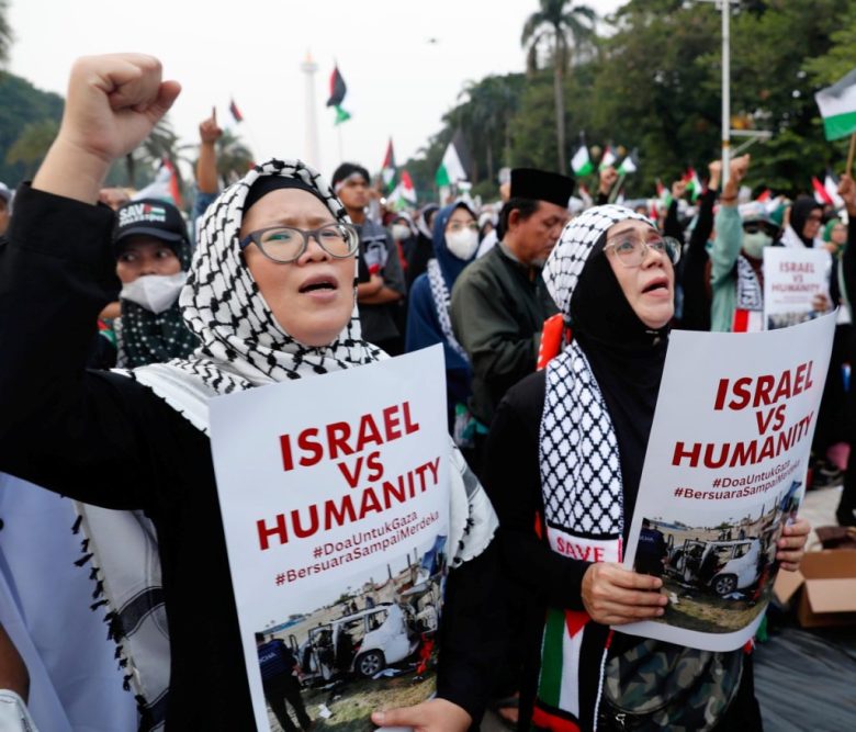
Depth of the black songkok cap at 541,186 from the viewer in feet? Answer in JSON.
Answer:
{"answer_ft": 13.2}
